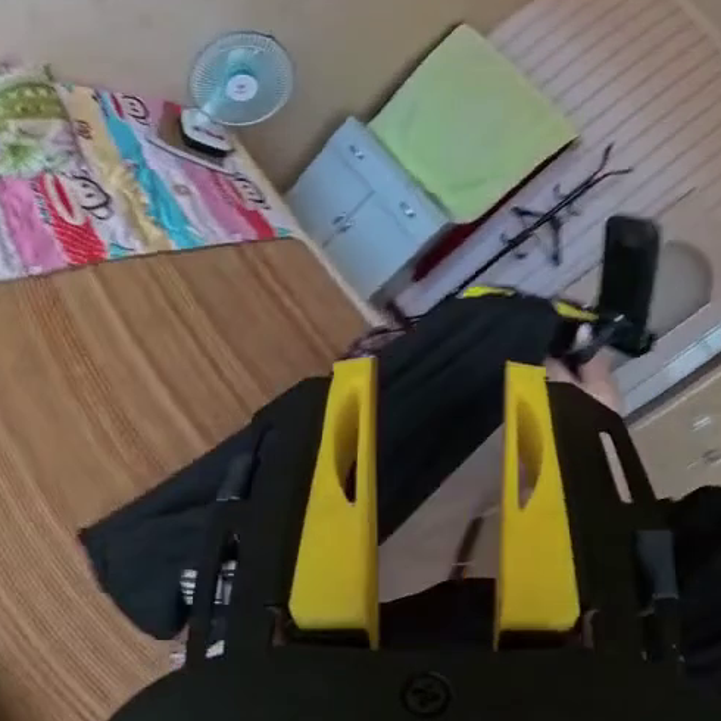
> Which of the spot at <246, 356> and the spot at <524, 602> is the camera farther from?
the spot at <246, 356>
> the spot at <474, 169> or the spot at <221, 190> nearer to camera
the spot at <221, 190>
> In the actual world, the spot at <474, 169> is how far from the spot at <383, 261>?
approx. 2.1 ft
